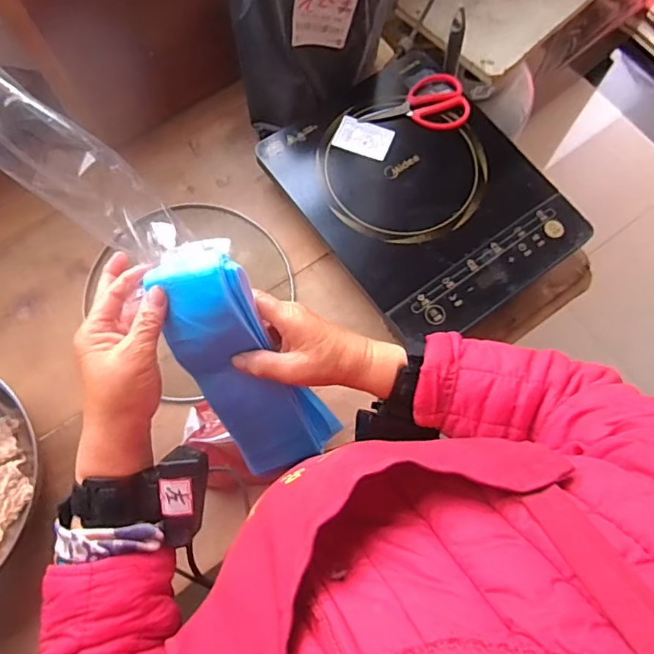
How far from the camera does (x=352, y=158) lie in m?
0.675

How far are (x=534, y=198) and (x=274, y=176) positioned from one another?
32.5cm

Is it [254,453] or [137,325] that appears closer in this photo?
[137,325]

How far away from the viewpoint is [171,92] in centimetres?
72.5

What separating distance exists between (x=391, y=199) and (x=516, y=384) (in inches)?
12.85

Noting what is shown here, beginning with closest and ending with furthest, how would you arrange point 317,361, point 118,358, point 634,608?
1. point 634,608
2. point 118,358
3. point 317,361

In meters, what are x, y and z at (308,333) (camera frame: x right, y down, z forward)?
(-0.015, 0.006, 0.419)

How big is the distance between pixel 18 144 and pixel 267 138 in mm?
340

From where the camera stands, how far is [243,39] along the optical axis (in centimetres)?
64.3

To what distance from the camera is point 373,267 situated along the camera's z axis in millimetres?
629

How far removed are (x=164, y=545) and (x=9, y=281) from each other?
46.2 cm

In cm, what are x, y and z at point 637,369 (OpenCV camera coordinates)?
(86.7, 11.8, 147.9)

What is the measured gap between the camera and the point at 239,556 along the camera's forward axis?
0.317 m

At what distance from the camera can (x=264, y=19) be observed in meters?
0.621

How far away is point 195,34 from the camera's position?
0.686 meters

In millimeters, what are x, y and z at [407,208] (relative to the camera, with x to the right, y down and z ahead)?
(99, -146, 655)

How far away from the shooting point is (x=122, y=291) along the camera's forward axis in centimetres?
39.9

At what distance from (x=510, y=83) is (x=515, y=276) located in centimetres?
60.0

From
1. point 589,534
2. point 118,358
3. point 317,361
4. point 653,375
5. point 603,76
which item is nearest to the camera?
point 589,534

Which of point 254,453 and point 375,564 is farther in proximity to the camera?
point 254,453

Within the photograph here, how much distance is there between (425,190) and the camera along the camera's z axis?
66.5 cm

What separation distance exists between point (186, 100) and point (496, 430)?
618 mm

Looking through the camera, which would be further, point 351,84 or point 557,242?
point 351,84
